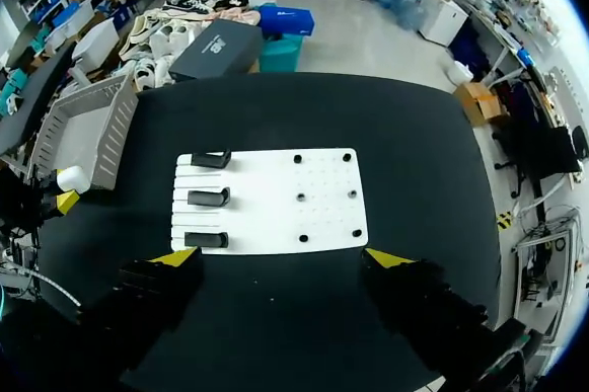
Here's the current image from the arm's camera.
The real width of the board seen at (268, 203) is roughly one hundred sixty millimetres.
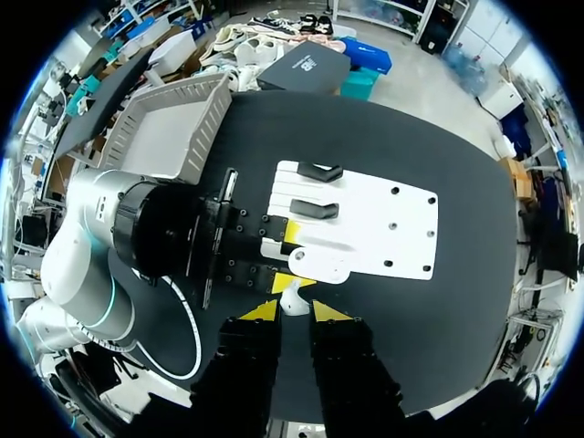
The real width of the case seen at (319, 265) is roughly twenty-four millimetres.
